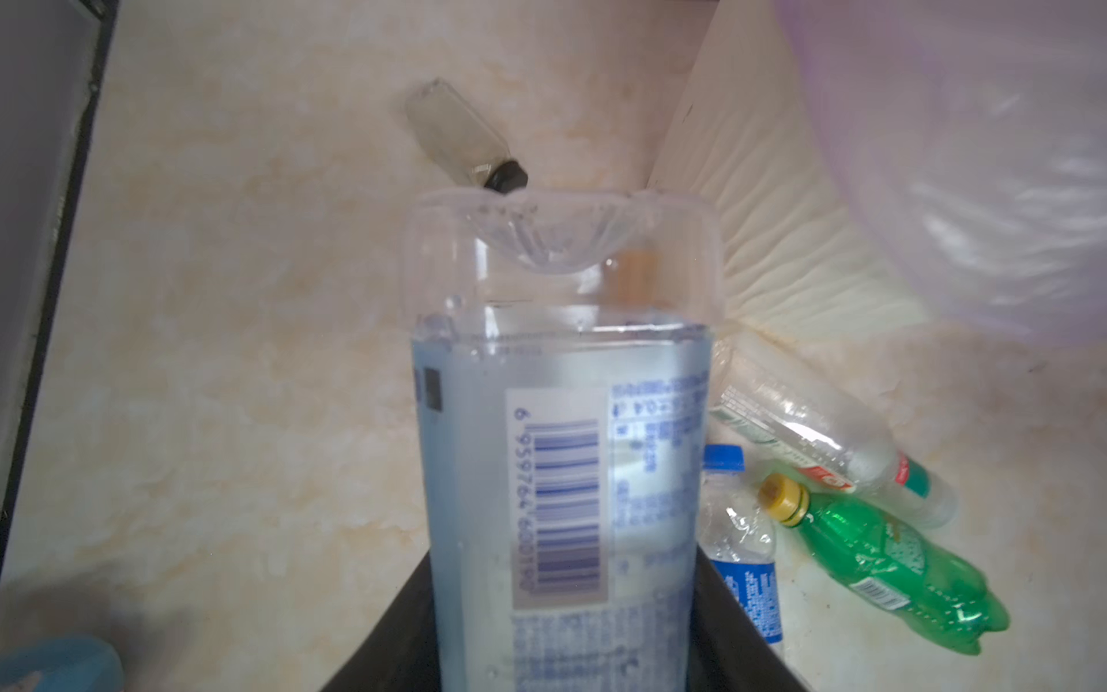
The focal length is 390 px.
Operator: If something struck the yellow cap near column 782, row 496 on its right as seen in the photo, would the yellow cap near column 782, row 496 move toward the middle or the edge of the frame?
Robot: The middle.
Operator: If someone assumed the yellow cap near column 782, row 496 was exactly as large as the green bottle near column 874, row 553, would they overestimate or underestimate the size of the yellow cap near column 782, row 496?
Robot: Overestimate.
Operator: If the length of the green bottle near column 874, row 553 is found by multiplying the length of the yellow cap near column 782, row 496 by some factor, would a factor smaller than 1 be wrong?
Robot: Yes.
